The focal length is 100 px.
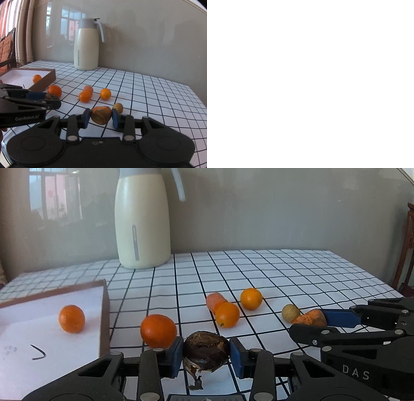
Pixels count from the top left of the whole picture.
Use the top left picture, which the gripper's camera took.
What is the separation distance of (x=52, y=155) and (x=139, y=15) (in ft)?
1.942

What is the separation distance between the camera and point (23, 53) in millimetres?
607

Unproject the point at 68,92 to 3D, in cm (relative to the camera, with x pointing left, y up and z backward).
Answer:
(10.7, -1.4, -30.3)

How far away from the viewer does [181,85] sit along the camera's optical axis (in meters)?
0.422

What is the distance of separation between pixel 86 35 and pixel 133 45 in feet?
0.837

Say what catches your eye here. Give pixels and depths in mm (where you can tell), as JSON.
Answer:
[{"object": "lumpy orange fruit", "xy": [101, 115], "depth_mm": 134}, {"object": "grid-patterned tablecloth", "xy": [155, 93], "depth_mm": 328}, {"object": "small tan fruit", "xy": [118, 107]}]

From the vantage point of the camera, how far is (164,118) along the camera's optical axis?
0.211m

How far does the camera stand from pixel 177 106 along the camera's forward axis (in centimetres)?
25.6

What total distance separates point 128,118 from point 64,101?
216 millimetres

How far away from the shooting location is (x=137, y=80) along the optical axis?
41.8 cm

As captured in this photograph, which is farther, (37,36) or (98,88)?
(37,36)

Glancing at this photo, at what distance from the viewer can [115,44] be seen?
494mm

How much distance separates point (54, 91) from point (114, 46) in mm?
405

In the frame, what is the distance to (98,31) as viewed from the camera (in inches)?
17.89

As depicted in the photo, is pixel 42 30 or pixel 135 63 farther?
pixel 42 30

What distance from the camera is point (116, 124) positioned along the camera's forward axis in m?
0.102

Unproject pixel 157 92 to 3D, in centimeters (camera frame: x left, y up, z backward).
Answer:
(-22.0, -1.9, -33.2)

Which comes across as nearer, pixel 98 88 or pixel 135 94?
pixel 135 94
